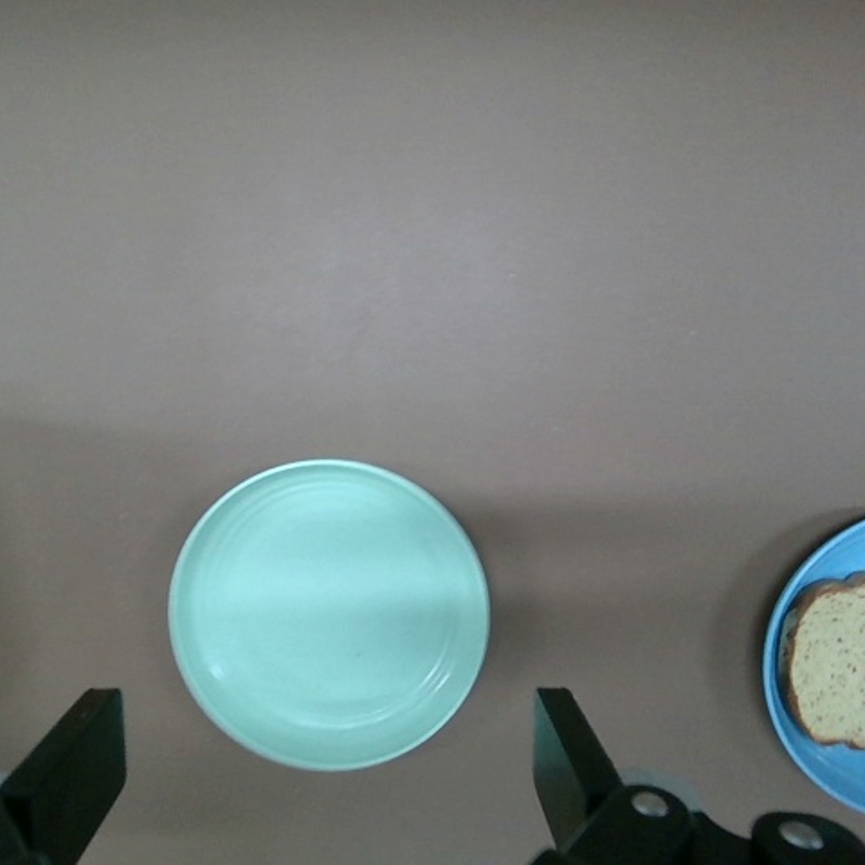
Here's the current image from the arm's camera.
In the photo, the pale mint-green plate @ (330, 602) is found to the left of the gripper.
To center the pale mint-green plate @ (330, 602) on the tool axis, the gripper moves 1.9cm left and 6.8cm down.
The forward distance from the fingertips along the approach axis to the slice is 25.1cm.
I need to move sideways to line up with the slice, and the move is 30.8cm right.
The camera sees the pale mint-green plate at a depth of 45.1cm.
